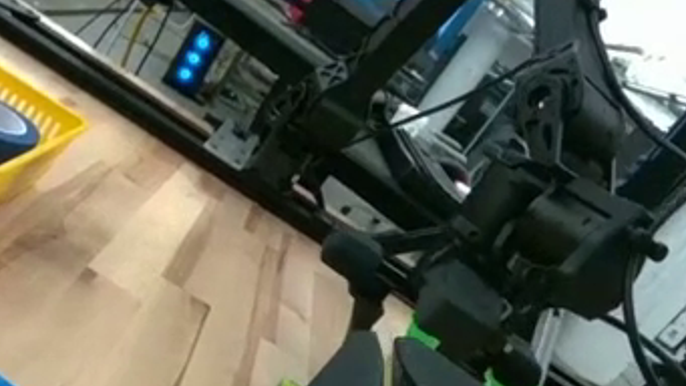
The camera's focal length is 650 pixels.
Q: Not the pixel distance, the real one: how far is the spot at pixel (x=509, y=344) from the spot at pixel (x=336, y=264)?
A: Approx. 14.2 centimetres
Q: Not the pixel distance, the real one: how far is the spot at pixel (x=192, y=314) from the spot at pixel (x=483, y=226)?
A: Approx. 24.5 centimetres
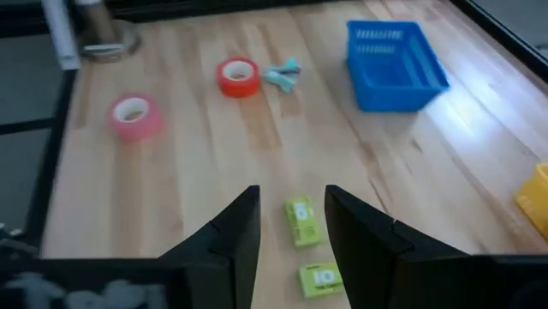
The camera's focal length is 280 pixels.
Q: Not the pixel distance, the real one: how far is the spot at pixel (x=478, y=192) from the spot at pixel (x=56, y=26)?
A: Approx. 62.9 centimetres
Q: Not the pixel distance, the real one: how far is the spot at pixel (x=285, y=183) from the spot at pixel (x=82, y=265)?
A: Approx. 29.9 centimetres
